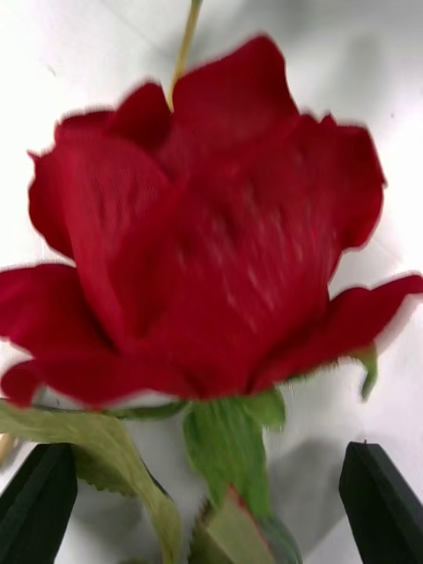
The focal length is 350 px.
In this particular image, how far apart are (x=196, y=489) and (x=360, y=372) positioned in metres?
0.06

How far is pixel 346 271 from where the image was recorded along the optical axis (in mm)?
114

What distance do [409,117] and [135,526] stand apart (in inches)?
6.44

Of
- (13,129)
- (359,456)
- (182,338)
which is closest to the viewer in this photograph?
(182,338)

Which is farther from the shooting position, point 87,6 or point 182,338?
point 87,6

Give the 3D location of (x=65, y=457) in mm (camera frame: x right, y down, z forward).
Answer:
(-42, 51, 99)

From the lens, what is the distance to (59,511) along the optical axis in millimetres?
95

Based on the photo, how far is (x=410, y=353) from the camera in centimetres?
11.1

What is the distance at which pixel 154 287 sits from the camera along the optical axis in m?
0.06

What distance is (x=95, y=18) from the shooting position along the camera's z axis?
12.6cm

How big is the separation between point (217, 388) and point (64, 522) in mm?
76

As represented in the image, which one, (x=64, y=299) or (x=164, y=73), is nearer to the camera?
(x=64, y=299)

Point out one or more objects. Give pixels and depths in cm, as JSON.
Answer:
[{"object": "red flower", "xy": [203, 238], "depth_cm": 5.3}]

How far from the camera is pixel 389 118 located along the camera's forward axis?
122 millimetres

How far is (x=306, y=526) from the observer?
0.10 metres

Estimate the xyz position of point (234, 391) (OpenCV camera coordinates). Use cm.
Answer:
(0.5, 2.0, 6.4)

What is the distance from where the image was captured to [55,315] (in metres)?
0.07
